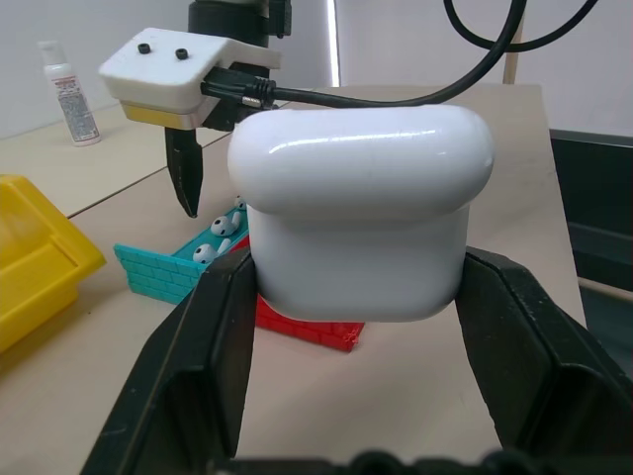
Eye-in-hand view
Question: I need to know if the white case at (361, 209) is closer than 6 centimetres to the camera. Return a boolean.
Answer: false

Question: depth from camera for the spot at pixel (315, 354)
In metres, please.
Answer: 0.176 metres

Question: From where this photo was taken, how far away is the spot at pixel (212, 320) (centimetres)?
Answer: 6.6 centimetres

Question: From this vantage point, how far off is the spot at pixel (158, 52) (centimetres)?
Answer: 17.1 centimetres

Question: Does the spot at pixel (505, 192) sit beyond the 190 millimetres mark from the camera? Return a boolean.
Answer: true

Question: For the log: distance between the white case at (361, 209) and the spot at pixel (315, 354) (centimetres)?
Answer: 11.7 centimetres

